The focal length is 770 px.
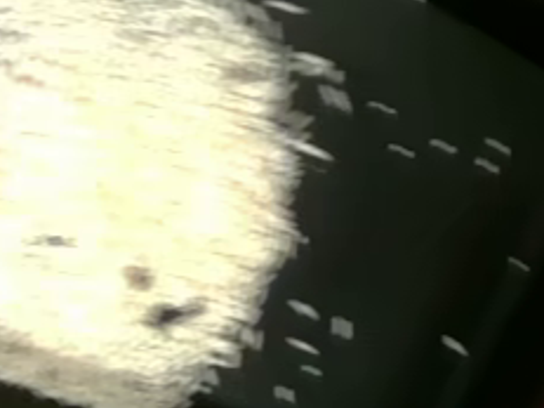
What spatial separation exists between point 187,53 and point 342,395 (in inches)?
4.85

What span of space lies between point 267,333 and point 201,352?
0.072ft

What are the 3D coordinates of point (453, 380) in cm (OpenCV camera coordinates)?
(6.4, 6.2, 26.2)

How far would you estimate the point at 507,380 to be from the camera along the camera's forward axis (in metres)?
0.24

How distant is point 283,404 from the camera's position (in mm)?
261

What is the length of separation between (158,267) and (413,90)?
98mm

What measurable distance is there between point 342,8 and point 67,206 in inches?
4.08

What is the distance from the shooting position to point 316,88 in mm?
243

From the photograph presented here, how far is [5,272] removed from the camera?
0.25m

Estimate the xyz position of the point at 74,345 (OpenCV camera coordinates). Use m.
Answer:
(-0.061, 0.045, 0.254)

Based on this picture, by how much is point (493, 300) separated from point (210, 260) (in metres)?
0.10

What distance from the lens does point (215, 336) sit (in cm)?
25.5

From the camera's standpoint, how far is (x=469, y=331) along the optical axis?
10.18 inches

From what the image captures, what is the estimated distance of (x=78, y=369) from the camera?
0.838 ft

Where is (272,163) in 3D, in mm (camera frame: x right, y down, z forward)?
(1, -13, 246)

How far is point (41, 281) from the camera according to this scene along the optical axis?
0.25m

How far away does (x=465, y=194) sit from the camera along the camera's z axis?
0.25 metres

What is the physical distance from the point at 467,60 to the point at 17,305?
0.527ft
